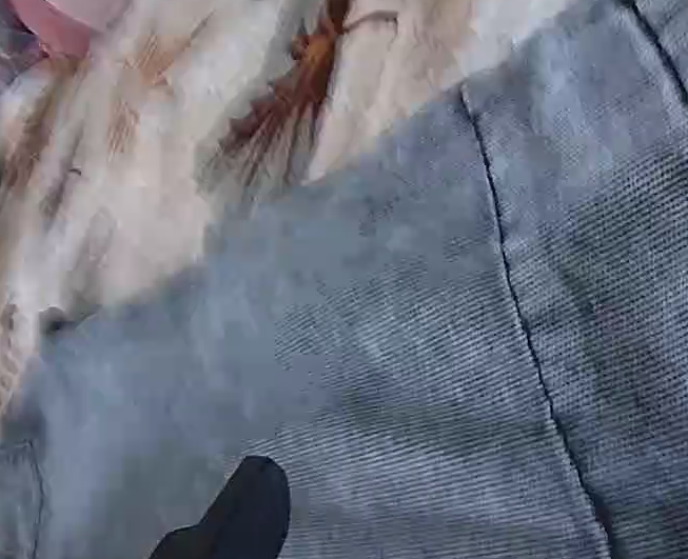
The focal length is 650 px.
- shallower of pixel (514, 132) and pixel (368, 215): pixel (514, 132)
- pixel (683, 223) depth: 11.0 cm
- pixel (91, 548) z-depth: 29.5 cm
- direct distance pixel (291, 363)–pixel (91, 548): 18.4 cm
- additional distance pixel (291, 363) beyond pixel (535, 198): 6.2 cm
